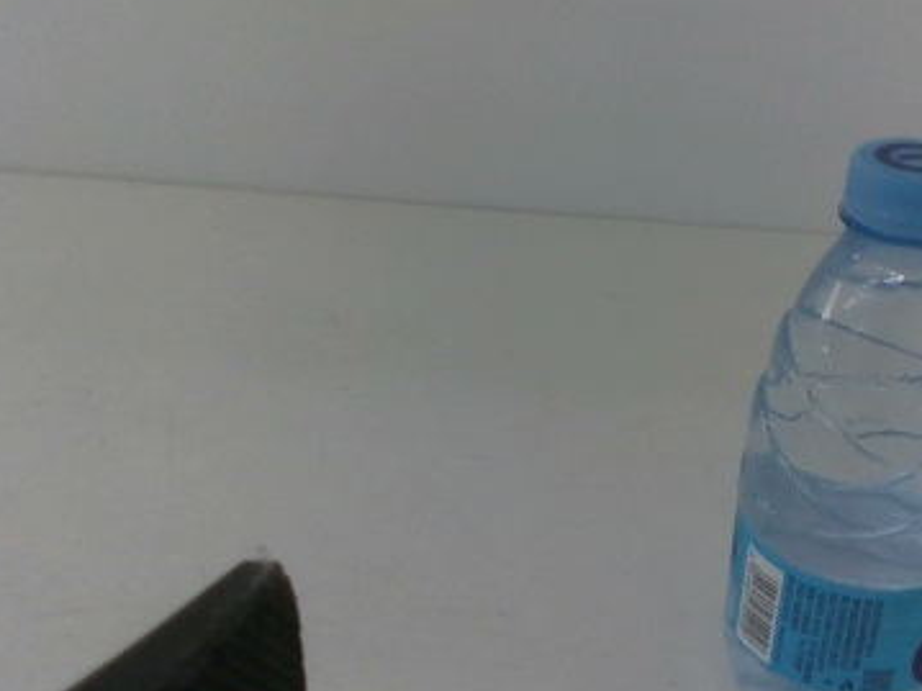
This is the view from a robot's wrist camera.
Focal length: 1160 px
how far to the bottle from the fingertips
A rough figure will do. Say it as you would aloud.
Sixteen centimetres.

